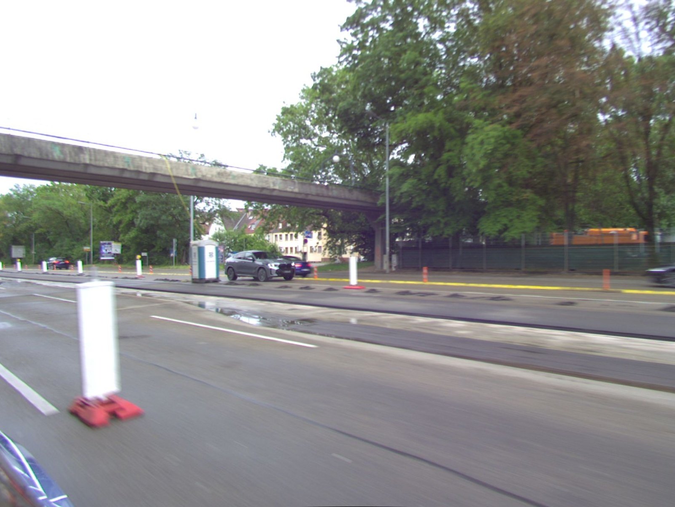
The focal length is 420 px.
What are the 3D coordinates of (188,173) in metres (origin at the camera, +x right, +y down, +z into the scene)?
(-6.99, -3.68, 20.25)

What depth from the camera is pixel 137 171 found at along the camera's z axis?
18509 mm

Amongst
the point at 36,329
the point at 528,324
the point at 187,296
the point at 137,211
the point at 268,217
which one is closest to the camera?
the point at 528,324

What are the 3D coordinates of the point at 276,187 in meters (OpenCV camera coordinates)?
(-3.41, -3.62, 24.16)

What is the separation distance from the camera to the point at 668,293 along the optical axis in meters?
12.2

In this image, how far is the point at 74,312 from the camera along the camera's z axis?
12.5 metres

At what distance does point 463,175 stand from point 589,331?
61.9ft

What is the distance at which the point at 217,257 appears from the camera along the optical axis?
23670mm

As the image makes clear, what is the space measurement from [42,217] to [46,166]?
72.7 meters

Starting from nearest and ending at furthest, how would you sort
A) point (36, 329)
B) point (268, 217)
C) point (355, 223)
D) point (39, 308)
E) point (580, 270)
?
point (36, 329) → point (39, 308) → point (580, 270) → point (268, 217) → point (355, 223)

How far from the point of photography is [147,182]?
64.3 ft

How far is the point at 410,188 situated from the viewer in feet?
84.1

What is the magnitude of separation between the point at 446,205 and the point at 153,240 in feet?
154

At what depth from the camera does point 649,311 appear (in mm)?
8615

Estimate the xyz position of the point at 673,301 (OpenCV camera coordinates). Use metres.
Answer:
(8.46, 1.18, 10.21)

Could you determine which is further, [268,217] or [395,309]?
[268,217]

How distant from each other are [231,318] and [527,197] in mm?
21313

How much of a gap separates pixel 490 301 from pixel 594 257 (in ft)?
50.1

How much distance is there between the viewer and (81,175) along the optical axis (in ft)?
57.9

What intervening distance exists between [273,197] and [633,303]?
18838 millimetres

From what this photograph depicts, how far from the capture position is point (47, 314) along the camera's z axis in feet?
39.5

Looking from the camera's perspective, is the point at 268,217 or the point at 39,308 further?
the point at 268,217

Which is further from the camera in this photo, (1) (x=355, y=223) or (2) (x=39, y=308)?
(1) (x=355, y=223)
